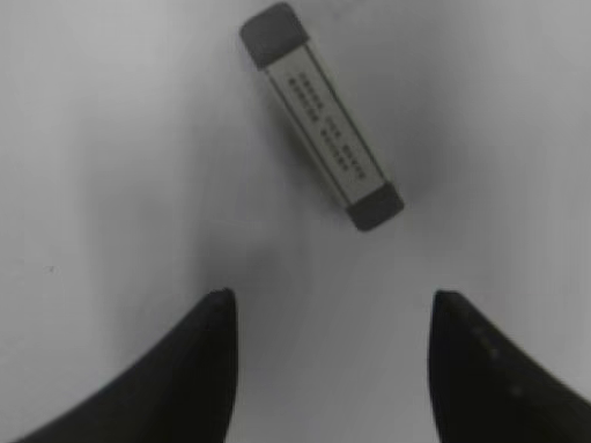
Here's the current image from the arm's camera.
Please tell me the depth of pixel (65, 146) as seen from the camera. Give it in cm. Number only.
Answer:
15.4
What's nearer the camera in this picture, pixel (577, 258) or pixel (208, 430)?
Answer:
pixel (208, 430)
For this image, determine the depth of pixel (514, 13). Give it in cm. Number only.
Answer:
14.8
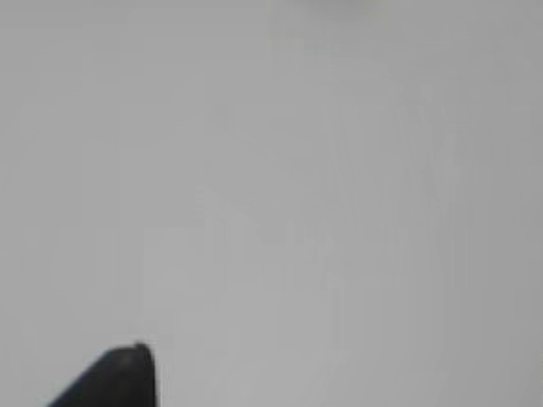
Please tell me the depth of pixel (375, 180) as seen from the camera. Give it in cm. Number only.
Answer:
41.4
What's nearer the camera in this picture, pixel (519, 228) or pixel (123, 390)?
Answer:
pixel (123, 390)
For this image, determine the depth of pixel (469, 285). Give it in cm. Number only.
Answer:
38.4
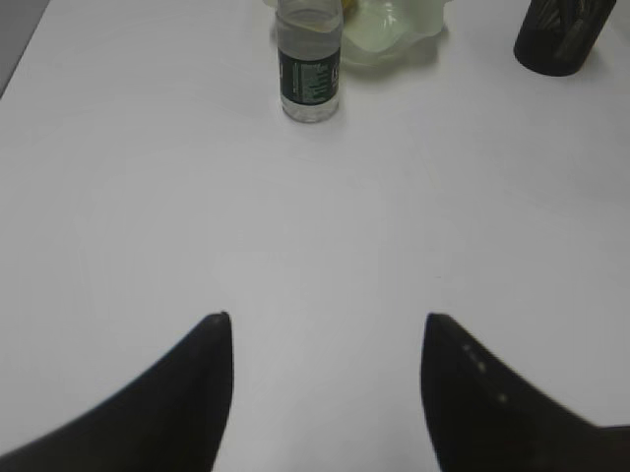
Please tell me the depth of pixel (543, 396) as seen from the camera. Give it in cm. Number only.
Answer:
8.1
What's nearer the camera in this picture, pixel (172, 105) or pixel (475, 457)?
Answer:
pixel (475, 457)
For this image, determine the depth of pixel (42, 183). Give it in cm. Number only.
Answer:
44.0
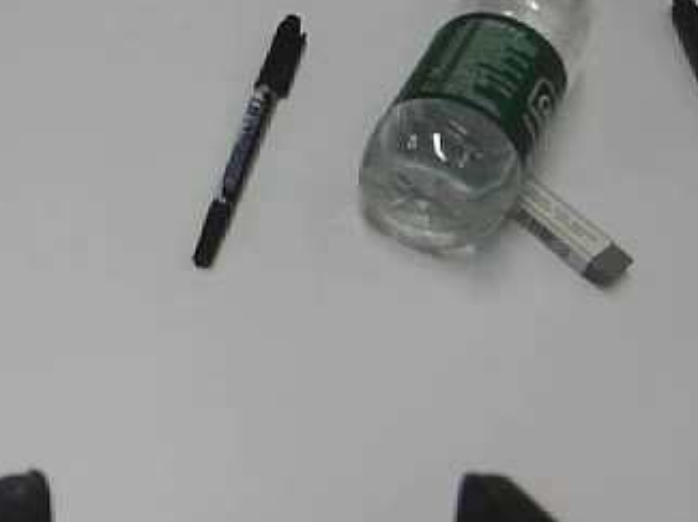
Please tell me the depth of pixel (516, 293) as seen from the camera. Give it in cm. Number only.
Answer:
42.3
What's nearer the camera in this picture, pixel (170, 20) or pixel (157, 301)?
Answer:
pixel (157, 301)
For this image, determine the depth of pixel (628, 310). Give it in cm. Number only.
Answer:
42.5
